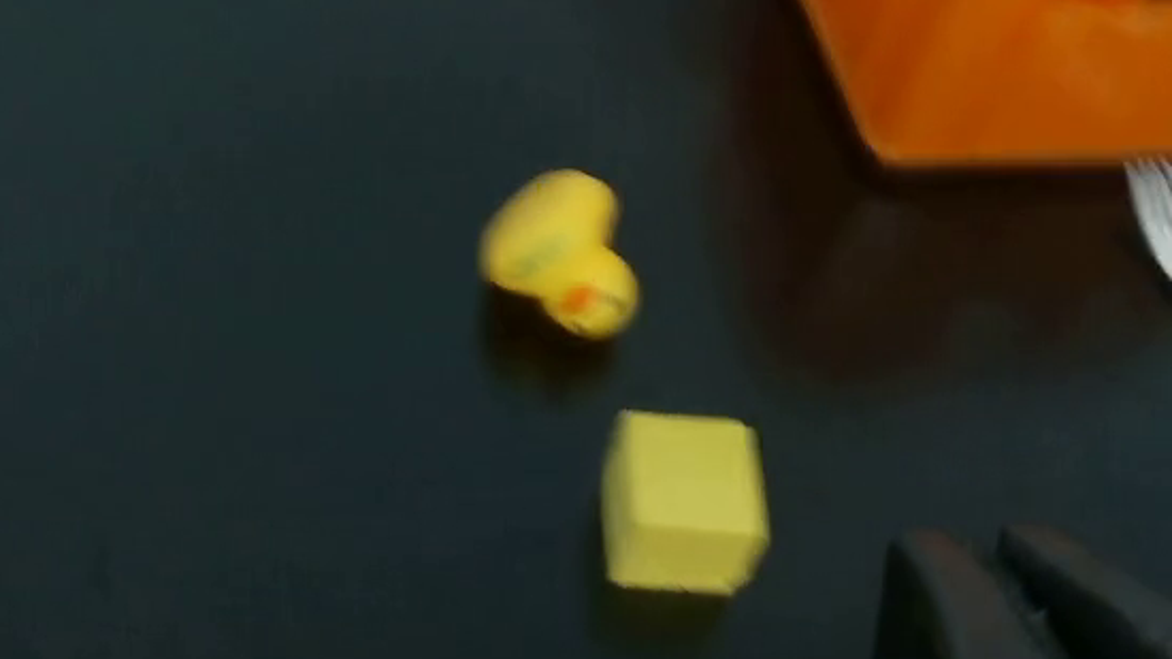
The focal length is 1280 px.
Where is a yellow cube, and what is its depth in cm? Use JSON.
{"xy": [682, 504], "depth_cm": 36.2}
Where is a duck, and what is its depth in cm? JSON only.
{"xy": [557, 256], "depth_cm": 41.7}
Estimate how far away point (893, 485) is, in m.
0.42
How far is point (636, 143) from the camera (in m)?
0.51
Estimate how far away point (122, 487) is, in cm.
38.7
